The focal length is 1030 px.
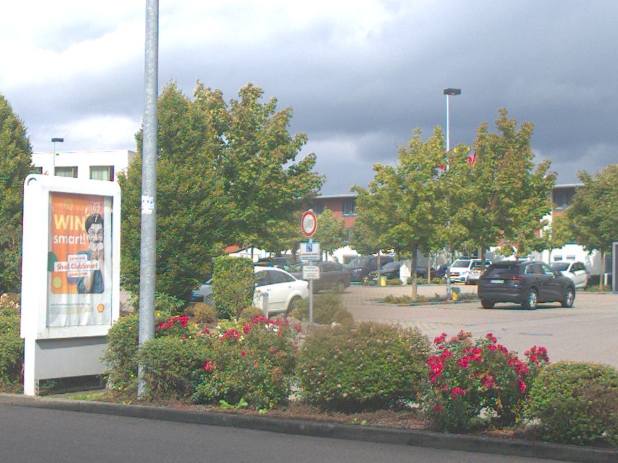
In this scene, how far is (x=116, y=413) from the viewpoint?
10948mm

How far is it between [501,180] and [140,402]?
3275 centimetres

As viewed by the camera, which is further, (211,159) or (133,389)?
(211,159)

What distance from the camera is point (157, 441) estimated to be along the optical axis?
9.31 meters

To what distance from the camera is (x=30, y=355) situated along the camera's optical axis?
12.8 meters

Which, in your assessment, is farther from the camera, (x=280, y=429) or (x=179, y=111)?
(x=179, y=111)

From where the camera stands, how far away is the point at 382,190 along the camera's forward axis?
129 ft

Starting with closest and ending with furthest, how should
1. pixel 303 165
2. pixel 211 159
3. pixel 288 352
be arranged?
pixel 288 352, pixel 211 159, pixel 303 165

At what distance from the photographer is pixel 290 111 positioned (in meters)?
32.1

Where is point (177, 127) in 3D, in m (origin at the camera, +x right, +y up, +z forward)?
(-3.44, 2.58, 26.77)

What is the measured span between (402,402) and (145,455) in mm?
3258

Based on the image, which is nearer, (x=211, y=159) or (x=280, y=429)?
(x=280, y=429)

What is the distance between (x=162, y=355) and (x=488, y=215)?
3213 centimetres

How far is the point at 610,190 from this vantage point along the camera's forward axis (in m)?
53.2

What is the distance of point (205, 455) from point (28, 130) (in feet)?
87.2

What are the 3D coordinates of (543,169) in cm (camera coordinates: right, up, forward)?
(964, 244, 4358)

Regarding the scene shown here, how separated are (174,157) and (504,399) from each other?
18.5m

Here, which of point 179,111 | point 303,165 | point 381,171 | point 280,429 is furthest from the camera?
point 381,171

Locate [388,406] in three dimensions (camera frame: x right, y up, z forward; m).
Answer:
(0.82, -1.73, 10.68)

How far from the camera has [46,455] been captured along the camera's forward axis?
28.1 ft

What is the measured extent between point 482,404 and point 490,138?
112 ft

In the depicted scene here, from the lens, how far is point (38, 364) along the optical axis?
1272cm

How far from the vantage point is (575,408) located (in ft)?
29.5
